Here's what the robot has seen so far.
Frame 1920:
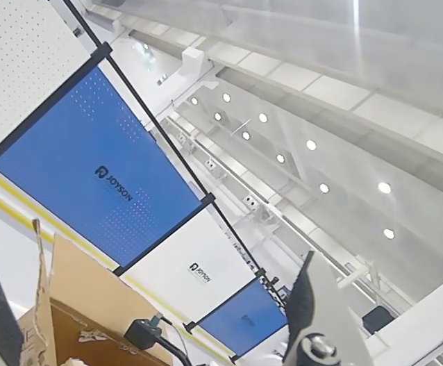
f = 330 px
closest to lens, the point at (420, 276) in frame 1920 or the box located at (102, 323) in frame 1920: the box located at (102, 323) in frame 1920
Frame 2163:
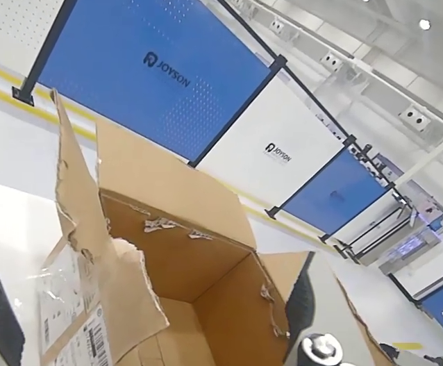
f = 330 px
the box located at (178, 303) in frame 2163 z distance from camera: 56 centimeters
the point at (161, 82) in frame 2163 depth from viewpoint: 235 centimeters
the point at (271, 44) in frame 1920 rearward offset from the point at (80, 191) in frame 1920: 653 centimeters
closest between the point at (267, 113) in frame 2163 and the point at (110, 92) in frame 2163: the point at (110, 92) in frame 2163
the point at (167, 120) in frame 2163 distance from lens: 255 centimeters
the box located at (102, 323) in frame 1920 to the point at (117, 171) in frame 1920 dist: 204 centimeters
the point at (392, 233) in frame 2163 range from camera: 506 centimeters
